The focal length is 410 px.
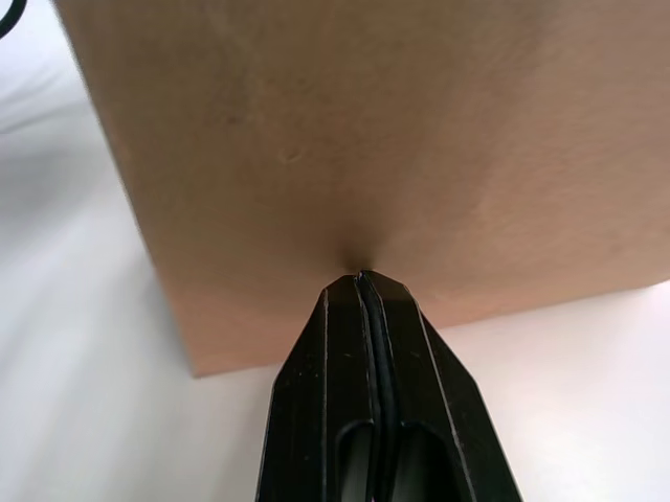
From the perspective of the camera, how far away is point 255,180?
69mm

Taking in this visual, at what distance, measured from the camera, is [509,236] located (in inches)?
3.67

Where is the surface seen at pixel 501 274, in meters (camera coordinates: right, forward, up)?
(0.042, 0.102, -0.007)

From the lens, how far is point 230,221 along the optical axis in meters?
0.076

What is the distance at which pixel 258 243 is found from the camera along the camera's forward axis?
0.266ft

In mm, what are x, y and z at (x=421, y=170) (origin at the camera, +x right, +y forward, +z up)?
(16, 75, 14)

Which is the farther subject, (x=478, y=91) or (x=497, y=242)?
(x=497, y=242)

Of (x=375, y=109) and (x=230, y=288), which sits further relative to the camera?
(x=230, y=288)

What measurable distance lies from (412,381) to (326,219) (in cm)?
3.4

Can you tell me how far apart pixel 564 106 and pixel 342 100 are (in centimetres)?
3.8

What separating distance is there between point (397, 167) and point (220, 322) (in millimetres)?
59

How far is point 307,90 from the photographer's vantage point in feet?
0.204

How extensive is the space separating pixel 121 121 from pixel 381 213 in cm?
4.6

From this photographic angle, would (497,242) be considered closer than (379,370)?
No

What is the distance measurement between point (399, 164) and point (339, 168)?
0.037ft

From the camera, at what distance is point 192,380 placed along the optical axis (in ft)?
0.451

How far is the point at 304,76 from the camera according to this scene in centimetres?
6.1

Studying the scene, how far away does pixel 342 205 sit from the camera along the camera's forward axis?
77mm

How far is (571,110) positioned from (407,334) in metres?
0.047

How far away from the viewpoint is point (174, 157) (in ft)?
0.223

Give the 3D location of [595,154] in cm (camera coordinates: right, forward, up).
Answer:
(5.0, 7.9, 1.8)
